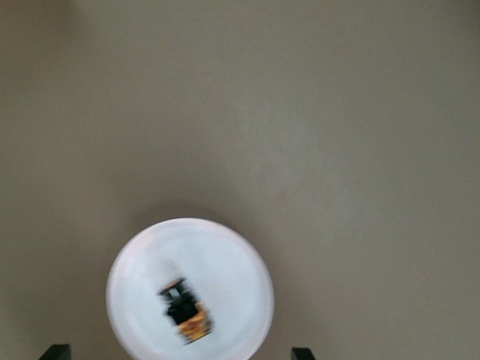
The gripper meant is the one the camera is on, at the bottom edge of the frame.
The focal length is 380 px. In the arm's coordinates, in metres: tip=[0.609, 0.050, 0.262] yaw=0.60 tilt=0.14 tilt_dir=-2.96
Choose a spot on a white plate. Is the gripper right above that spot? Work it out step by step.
White plate: pixel (224, 271)
Where the gripper would land: (227, 260)
Offset right in the image ≈ -0.003 m
Offset up in the image ≈ -0.014 m
Image right, in the arm's axes = (cos(yaw), sin(yaw)) = (cos(0.60), sin(0.60)) = (0.825, 0.565)
Image up, in the arm's axes = (-sin(yaw), cos(yaw)) = (-0.565, 0.825)
Move = offset right * image right + offset up * image up = -0.003 * (0.825, 0.565) + (-0.014) * (-0.565, 0.825) = (0.005, -0.013) m
Target = tip + move = (0.609, 0.050) + (0.005, -0.013) = (0.614, 0.037) m
Length of the move = sqrt(0.005^2 + (-0.013)^2) = 0.014 m
Lined up (within 0.02 m)? 0.014 < 0.02, so yes
